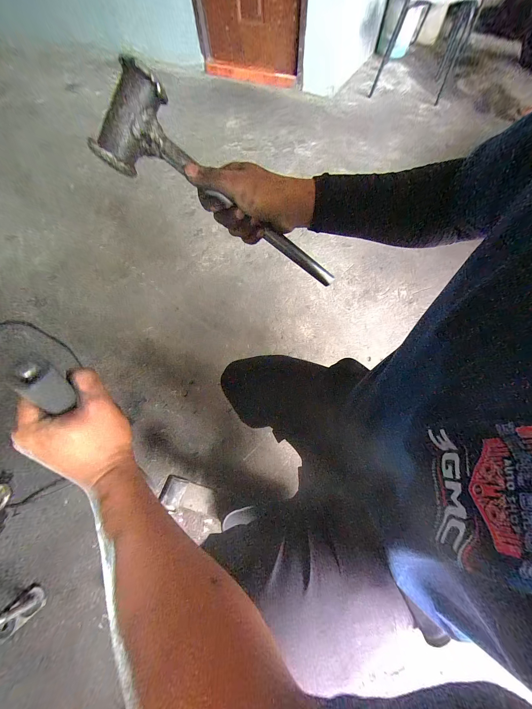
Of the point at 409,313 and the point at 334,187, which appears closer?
the point at 334,187

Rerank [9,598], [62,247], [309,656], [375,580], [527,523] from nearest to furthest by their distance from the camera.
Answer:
[527,523], [309,656], [375,580], [9,598], [62,247]

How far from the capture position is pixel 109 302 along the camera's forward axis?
1.048 metres

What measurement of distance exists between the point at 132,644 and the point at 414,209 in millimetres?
535

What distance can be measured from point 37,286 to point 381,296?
1548mm

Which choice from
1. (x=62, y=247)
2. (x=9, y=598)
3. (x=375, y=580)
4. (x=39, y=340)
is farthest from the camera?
(x=62, y=247)

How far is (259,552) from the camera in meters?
0.294

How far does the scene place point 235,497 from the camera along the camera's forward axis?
0.692 metres

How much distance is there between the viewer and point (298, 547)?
30.4 centimetres

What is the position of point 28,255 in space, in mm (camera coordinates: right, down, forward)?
(-1122, -465, 1119)

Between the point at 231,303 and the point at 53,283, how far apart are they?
32.33 inches

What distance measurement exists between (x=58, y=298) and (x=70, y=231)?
369mm

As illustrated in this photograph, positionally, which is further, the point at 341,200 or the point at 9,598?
the point at 9,598

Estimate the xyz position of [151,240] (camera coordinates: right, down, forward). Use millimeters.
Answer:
(-561, -551, 1160)

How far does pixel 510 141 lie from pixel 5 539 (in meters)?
1.369

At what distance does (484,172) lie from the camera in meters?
0.297

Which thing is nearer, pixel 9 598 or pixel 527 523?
pixel 527 523

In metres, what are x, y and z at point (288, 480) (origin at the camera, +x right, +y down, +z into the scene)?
(0.067, 0.385, 0.727)

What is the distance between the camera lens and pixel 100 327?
988 millimetres

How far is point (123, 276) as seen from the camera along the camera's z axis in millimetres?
1108

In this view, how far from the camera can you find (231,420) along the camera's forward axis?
838mm

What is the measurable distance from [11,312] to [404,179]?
1.425m

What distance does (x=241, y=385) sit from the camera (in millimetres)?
644
